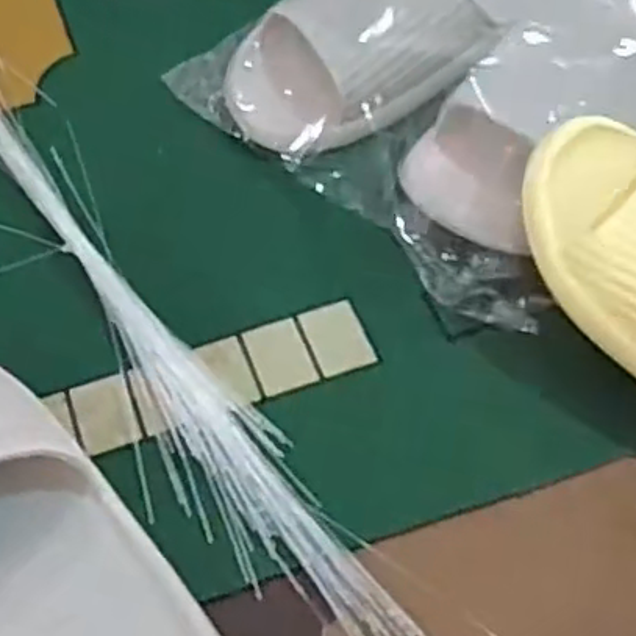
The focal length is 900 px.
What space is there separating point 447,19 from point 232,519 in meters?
0.29

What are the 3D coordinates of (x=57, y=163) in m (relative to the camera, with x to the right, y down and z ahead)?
(-0.157, -0.093, 0.524)

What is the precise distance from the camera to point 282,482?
16.48 inches

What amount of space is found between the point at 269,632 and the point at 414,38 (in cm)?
31.6

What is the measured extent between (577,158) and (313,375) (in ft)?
0.53

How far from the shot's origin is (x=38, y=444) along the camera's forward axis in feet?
1.26

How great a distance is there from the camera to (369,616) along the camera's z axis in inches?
15.48

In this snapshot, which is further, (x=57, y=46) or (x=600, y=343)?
(x=57, y=46)

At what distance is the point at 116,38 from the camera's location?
22.96 inches

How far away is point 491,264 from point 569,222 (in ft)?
0.15

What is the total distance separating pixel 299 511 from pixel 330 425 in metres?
0.05

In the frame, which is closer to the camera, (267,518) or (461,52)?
(267,518)

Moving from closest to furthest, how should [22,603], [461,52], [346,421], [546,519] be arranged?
[22,603] < [546,519] < [346,421] < [461,52]

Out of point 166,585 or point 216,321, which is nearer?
point 166,585

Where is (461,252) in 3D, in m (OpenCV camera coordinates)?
(0.069, -0.033, 0.456)

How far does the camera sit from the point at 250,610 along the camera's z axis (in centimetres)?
39.3

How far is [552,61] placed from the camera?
0.49m

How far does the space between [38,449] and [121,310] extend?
0.10 metres

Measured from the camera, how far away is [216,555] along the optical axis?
404mm

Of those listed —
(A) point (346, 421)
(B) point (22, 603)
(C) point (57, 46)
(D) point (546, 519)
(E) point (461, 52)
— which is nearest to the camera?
(B) point (22, 603)

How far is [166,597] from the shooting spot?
1.247 feet

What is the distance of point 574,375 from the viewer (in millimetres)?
454

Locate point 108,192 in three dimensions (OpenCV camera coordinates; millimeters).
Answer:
(-122, -73, 512)
